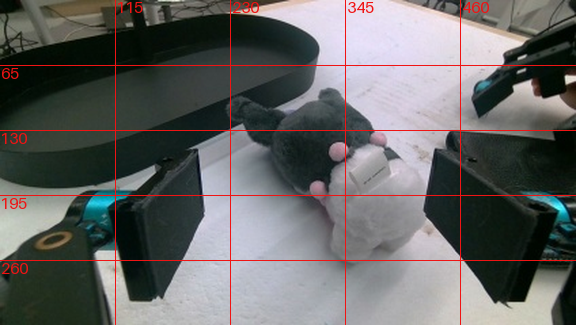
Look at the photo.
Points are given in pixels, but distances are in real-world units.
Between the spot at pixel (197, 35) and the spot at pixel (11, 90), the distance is 17.7 cm.
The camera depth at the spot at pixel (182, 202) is 9.0 cm.
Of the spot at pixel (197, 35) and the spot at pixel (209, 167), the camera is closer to the spot at pixel (209, 167).
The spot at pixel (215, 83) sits 28.6 cm from the camera.
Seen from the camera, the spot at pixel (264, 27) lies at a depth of 34.8 cm.
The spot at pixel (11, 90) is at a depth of 23.2 cm.
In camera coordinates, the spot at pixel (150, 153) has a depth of 19.4 cm.
